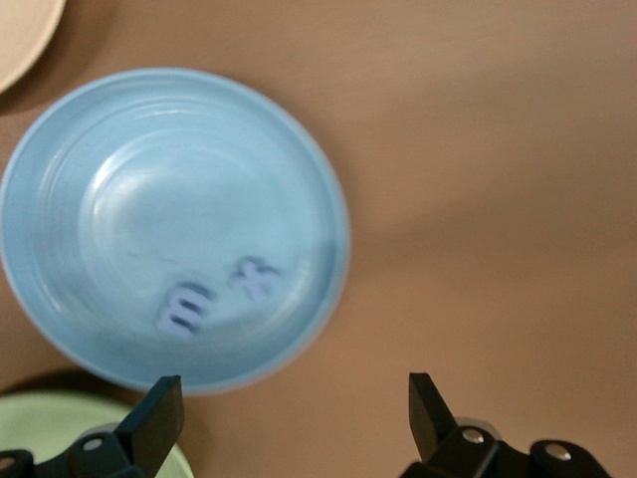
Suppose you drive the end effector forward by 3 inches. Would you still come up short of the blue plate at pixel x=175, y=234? Yes
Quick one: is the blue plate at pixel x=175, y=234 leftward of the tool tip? Yes
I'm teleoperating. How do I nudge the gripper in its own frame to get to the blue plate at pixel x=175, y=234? Left by 3.2 inches, then up by 2.1 inches, then forward by 3.6 inches
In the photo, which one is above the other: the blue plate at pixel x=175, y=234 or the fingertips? The blue plate at pixel x=175, y=234
